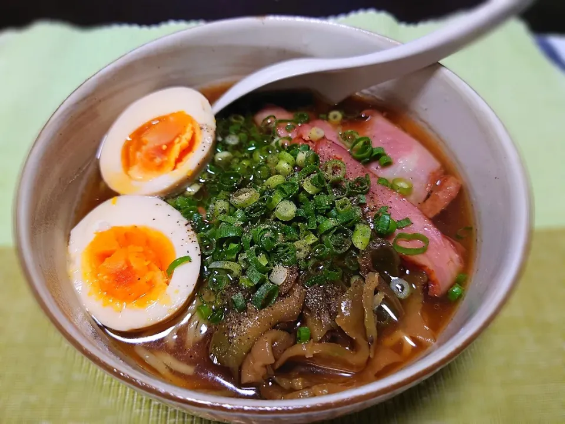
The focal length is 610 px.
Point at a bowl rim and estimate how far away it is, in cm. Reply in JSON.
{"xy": [292, 404], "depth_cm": 18.7}
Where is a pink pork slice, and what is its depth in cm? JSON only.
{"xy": [394, 146], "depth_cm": 27.0}
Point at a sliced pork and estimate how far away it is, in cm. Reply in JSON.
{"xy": [398, 210], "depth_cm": 25.1}
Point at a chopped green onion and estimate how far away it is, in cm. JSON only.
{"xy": [408, 239], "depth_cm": 24.5}
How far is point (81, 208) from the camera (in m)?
0.264
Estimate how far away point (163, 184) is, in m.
0.259
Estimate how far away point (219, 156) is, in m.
0.273
